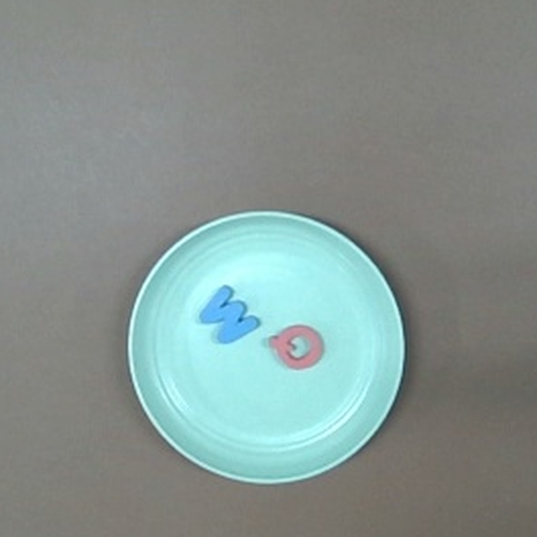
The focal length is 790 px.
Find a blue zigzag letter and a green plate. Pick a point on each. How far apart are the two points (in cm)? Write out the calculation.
Blue zigzag letter: pixel (224, 312), depth ≈ 58.7 cm
Green plate: pixel (261, 407), depth ≈ 59.8 cm
Difference across the image ≈ 7.7 cm
Depth difference = 59.8 - 58.7 = 1.1 cm
Straight-line distance = sqrt(difference across the image^2 + depth difference^2) = sqrt(7.7^2 + 1.1^2) = 7.8 cm
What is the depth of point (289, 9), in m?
0.562
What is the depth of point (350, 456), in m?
0.609
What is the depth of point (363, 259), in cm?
55.9
